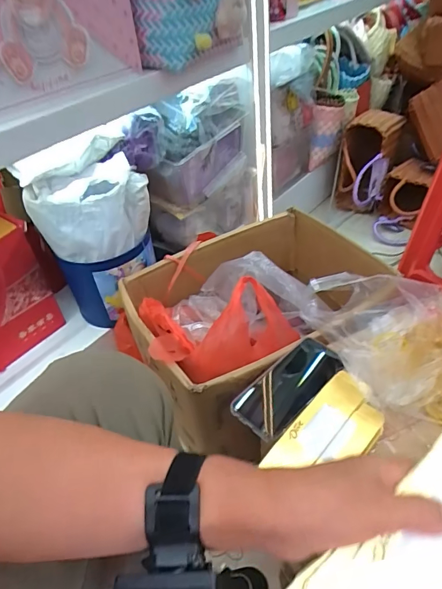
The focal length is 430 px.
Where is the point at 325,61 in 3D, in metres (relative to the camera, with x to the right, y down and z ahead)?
(0.311, -0.692, 1.265)

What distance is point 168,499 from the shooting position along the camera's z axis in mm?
279

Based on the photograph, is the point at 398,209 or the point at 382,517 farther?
the point at 398,209

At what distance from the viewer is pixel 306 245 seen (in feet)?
3.178

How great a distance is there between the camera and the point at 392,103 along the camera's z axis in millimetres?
1561

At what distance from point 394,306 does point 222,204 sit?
0.573m

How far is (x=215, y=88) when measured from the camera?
91.2 cm

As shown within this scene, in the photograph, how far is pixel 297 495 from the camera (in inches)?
10.67

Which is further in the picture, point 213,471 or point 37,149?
point 37,149

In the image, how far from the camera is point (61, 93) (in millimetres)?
677

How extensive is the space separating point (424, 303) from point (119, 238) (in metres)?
0.536

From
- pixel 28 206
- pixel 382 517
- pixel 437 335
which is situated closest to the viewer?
pixel 382 517

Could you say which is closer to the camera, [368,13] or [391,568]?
[391,568]

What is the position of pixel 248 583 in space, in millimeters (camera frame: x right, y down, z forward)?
(40, 425, 624)

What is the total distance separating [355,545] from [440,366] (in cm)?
29.7

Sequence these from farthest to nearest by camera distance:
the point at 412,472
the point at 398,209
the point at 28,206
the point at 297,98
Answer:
the point at 398,209 → the point at 297,98 → the point at 28,206 → the point at 412,472

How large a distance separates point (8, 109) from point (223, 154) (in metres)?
0.499

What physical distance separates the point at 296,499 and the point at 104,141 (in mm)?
717

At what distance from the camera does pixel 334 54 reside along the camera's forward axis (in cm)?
127.9

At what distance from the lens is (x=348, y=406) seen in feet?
1.736

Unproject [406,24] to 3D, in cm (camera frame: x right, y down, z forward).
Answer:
(65.7, -95.8, 150.7)

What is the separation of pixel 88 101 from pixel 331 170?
94.6cm

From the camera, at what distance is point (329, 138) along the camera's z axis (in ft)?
4.313
